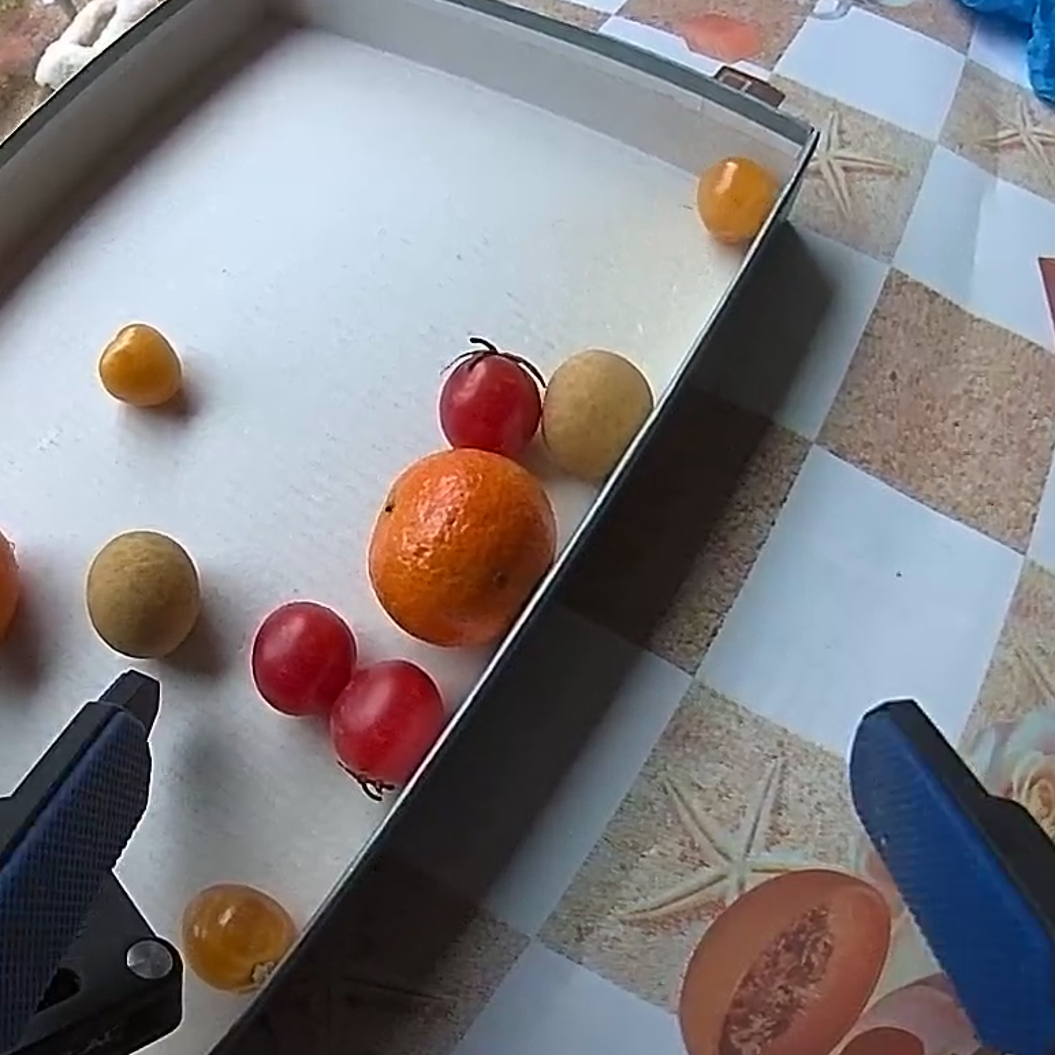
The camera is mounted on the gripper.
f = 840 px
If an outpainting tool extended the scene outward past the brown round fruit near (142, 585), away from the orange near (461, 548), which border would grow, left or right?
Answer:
left
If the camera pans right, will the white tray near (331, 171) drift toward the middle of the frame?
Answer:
no
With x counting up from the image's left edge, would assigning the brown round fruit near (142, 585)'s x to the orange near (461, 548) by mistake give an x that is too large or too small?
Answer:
too small
